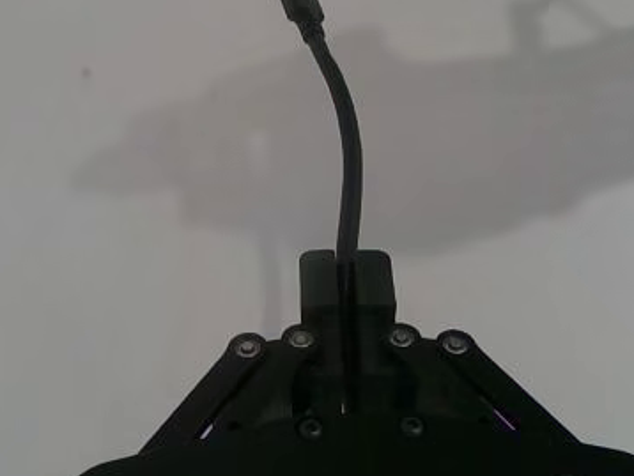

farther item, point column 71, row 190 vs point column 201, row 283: point column 71, row 190
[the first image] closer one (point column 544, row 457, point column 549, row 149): point column 544, row 457
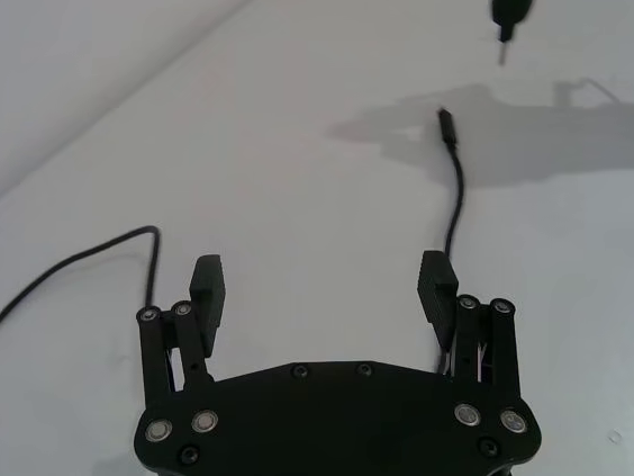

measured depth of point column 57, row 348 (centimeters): 31.6
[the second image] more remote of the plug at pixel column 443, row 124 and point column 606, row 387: plug at pixel column 443, row 124
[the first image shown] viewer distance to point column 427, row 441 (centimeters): 11.1
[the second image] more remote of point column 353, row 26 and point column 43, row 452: point column 353, row 26
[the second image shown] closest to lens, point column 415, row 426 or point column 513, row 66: point column 415, row 426
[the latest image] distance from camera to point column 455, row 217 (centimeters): 29.3
